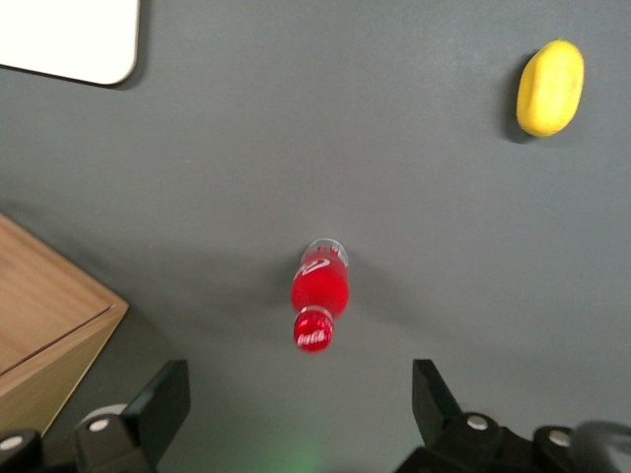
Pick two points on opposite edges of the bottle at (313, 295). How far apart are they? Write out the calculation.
Real span ≈ 5.0 cm
Endpoints: (291, 295), (348, 295)
Span in pixels = 348 - 291 = 57 px
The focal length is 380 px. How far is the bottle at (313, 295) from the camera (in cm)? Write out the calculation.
Depth = focal length × real span / span in pixels = 380 × 5.0 / 57 = 33.3 cm
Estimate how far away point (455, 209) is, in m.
0.423
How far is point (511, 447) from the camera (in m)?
0.093
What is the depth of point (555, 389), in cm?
46.6
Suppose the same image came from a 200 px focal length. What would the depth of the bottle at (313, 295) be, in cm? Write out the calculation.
Depth = focal length × real span / span in pixels = 200 × 5.0 / 57 = 17.5 cm
